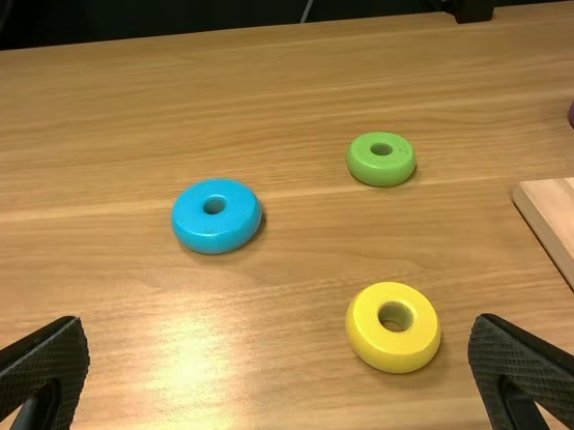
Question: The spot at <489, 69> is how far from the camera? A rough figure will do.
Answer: 0.43 m

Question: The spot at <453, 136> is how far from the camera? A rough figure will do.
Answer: 0.35 m

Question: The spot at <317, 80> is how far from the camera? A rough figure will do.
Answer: 0.44 m

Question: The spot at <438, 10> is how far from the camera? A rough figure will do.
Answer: 0.56 m

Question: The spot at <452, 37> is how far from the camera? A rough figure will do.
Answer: 0.50 m

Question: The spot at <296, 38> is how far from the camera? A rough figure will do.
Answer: 0.52 m

